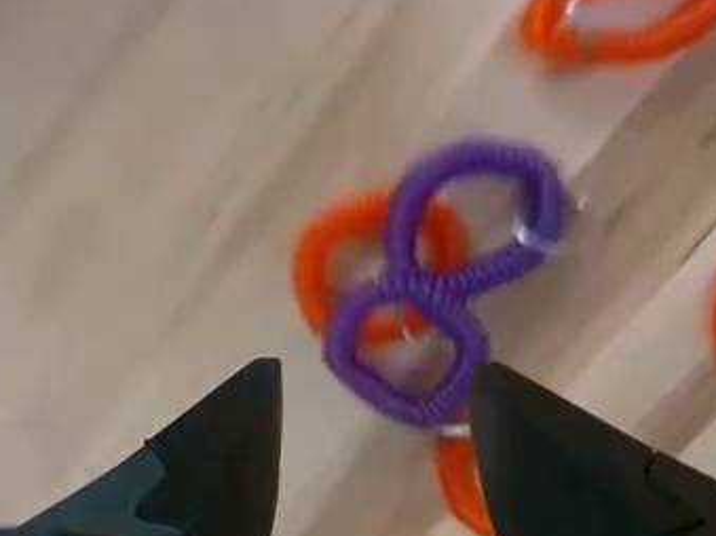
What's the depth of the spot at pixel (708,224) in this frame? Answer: 8.3 in.
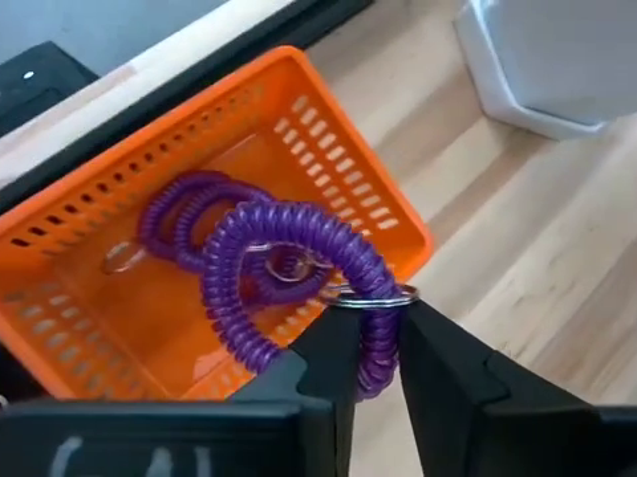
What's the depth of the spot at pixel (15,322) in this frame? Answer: 5.9 in.
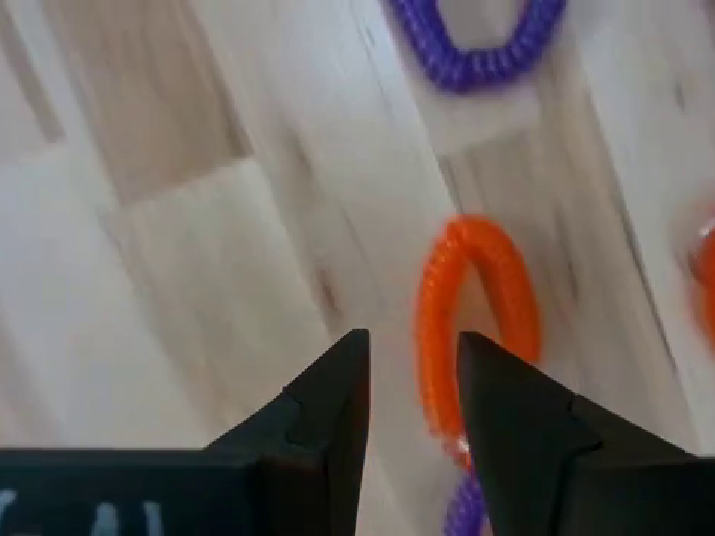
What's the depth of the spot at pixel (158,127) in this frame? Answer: 4.9 in.
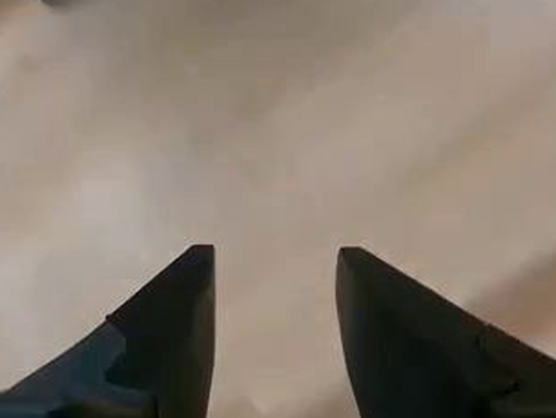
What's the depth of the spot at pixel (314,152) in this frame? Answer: 9.9 in.
